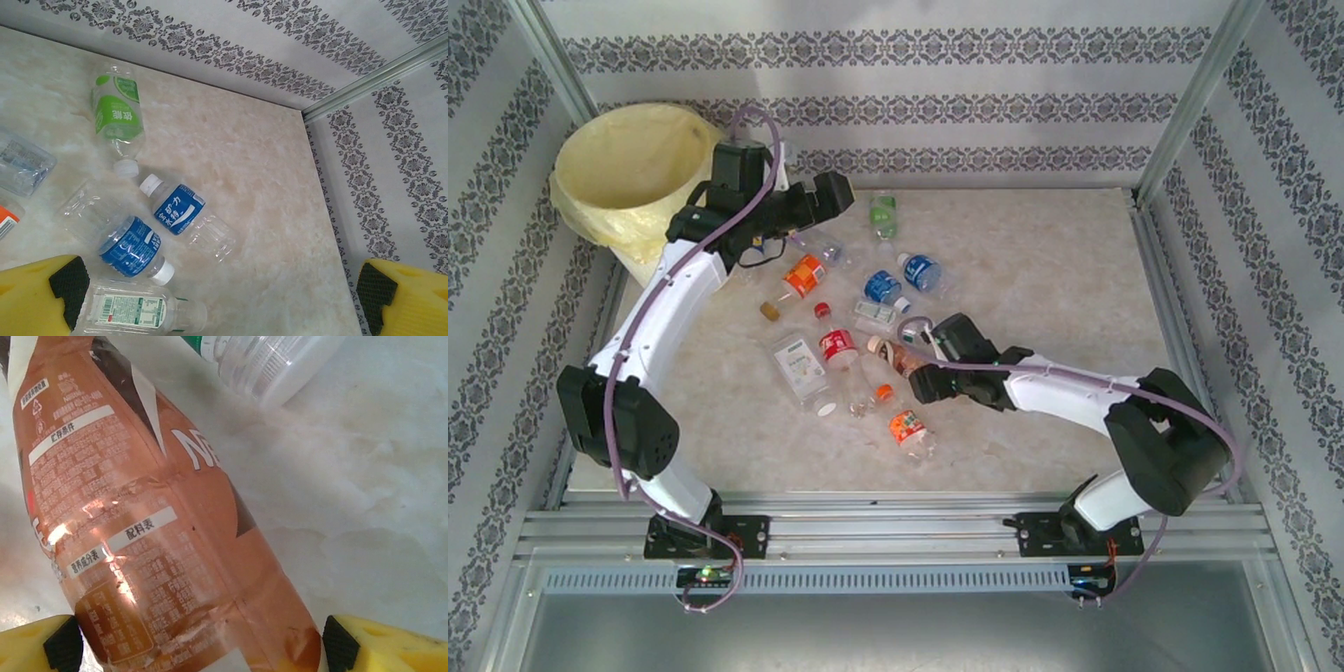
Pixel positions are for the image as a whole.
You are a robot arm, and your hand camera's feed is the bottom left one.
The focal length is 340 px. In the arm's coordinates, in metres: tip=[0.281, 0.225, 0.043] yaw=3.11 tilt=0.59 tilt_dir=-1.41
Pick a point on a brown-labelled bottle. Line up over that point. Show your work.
Brown-labelled bottle: pixel (151, 551)
Where the gripper would land: (203, 631)
Error right in the image ≈ -0.009 m
Error up in the image ≈ 0.023 m
Image right, in the arm's axes = (cos(yaw), sin(yaw)) = (cos(3.11), sin(3.11)) = (-1.000, 0.032)
Image up, in the arm's axes = (-sin(yaw), cos(yaw)) = (-0.032, -1.000)
Move = error right × image right + error up × image up = -0.009 × (-1.000, 0.032) + 0.023 × (-0.032, -1.000) = (0.008, -0.023) m
Target = tip + move = (0.281, 0.225) + (0.008, -0.023) = (0.289, 0.202) m
Length of the move = √(0.008² + (-0.023)²) = 0.024 m
Lined up already (within 0.02 m)? 0.024 ≥ 0.02, so no
